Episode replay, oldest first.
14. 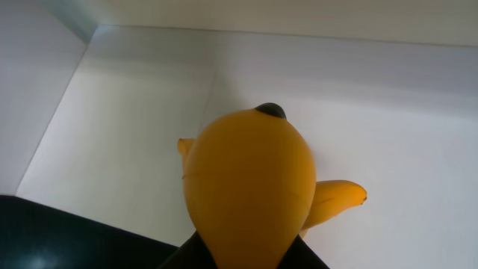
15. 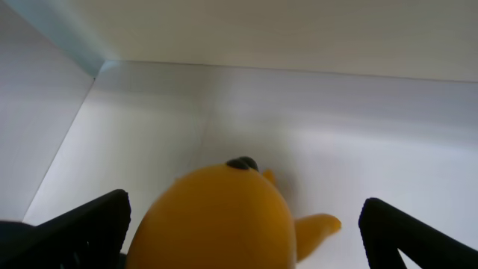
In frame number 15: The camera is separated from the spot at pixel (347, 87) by 0.22 m.
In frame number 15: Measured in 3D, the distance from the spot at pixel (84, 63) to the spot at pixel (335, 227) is 0.30 m.
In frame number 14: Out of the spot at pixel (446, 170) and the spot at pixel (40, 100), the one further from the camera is the spot at pixel (40, 100).
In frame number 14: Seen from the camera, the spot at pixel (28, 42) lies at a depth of 0.21 m.
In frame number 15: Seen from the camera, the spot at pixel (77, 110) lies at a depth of 0.27 m.
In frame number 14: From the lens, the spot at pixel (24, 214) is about 0.21 m away.
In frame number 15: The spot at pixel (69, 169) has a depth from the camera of 0.25 m.
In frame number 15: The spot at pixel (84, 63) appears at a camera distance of 0.27 m.
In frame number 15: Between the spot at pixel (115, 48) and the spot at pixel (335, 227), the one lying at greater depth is the spot at pixel (115, 48).
